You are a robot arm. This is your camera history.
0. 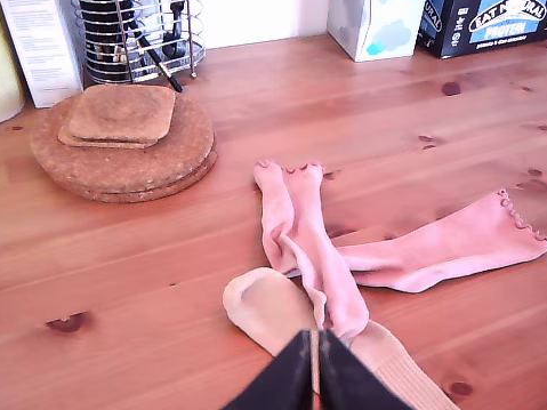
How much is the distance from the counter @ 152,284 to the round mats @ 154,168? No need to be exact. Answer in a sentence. The straight-line distance between the counter @ 152,284 and the round mats @ 154,168 is 13 centimeters.
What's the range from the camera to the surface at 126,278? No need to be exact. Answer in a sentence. Measured from the camera, the surface at 126,278 is 44 centimeters away.
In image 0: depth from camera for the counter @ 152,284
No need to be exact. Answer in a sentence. Relative to the camera, the counter @ 152,284 sits at a depth of 44 centimeters.
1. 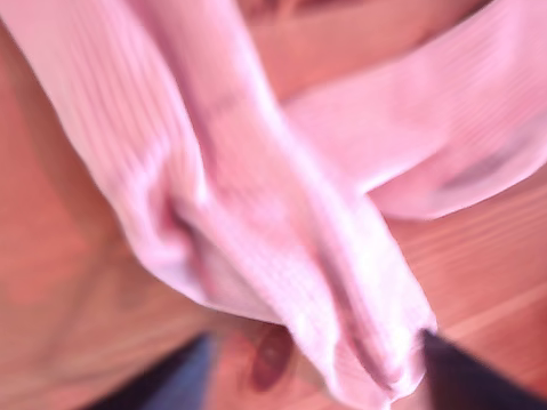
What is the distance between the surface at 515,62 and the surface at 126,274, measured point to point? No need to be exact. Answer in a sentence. The segment joining the surface at 515,62 and the surface at 126,274 has a length of 14 centimeters.
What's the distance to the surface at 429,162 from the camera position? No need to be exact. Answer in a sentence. In camera coordinates, the surface at 429,162 has a depth of 17 centimeters.
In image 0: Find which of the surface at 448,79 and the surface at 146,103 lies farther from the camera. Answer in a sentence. Given the surface at 448,79 and the surface at 146,103, the farther one from the lens is the surface at 448,79.
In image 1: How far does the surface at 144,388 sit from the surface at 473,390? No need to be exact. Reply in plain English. Straight-line distance, the surface at 473,390 to the surface at 144,388: 6 centimeters.
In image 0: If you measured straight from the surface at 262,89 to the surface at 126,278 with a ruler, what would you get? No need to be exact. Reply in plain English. Straight-line distance, the surface at 262,89 to the surface at 126,278: 35 centimeters.
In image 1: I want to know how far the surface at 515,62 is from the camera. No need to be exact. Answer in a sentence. From the lens, the surface at 515,62 is about 18 centimeters away.
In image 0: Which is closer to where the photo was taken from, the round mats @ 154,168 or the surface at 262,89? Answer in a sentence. Looking at the round mats @ 154,168 and the surface at 262,89, what sits nearer the lens is the round mats @ 154,168.
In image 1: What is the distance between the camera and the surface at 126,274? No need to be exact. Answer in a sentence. The z-distance from the camera to the surface at 126,274 is 14 centimeters.
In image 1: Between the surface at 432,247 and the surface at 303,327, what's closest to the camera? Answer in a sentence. Between the surface at 432,247 and the surface at 303,327, the one that comes first in depth is the surface at 303,327.
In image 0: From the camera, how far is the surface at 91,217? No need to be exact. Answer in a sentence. The surface at 91,217 appears at a camera distance of 50 centimeters.
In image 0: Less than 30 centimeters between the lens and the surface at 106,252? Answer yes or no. no
